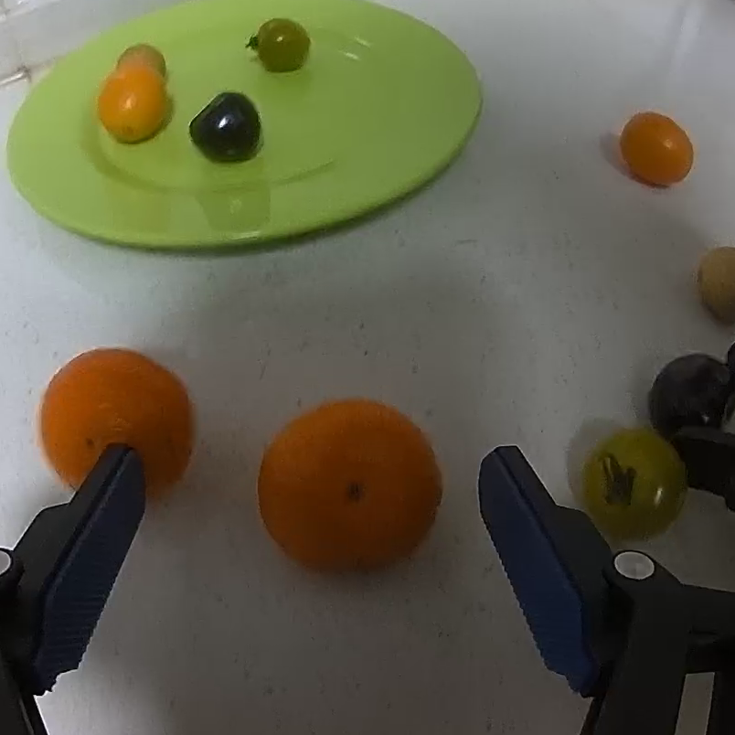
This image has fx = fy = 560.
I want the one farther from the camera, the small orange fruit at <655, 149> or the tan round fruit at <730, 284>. the small orange fruit
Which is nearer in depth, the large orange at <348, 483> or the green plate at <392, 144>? That would be the large orange.
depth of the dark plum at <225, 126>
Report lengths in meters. It's about 0.207 meters away.
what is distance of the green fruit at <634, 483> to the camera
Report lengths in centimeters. 11.6 centimeters, roughly.
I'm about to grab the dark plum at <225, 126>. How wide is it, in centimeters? About 2.8 centimeters across.
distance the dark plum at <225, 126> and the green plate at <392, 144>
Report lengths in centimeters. Just about 6.5 centimeters.
